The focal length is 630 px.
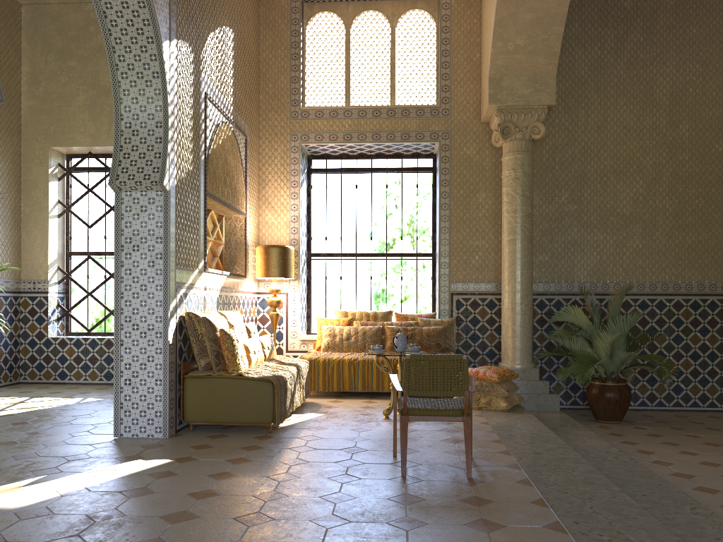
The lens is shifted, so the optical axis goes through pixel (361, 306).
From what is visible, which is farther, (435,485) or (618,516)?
(435,485)

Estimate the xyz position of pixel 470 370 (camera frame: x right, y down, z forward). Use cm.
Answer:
(181, 107, 1039)

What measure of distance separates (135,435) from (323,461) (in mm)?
2688

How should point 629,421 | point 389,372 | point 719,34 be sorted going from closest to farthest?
point 389,372
point 629,421
point 719,34

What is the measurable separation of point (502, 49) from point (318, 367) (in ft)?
21.5

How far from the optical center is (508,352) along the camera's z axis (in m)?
11.6

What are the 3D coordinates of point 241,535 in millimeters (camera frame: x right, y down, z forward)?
(-882, 1681, 4579)

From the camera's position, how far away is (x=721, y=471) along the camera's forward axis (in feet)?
25.6

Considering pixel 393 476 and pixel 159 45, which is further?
pixel 159 45

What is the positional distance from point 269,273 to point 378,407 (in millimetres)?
3303

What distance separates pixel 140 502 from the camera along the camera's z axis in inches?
210

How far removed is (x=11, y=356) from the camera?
12.9 meters

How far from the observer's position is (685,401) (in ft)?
40.2

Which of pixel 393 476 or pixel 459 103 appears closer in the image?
pixel 393 476

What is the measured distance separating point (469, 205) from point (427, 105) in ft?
7.18

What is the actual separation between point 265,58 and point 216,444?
854 centimetres

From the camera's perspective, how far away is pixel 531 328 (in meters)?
11.7

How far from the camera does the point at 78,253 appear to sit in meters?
13.7

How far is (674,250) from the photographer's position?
40.3ft

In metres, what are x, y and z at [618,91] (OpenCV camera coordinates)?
(5.08, -4.24, 12.34)

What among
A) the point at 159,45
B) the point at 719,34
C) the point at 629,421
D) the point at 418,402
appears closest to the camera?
the point at 418,402

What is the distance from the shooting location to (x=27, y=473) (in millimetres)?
6194

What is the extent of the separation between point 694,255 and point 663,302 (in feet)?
3.61
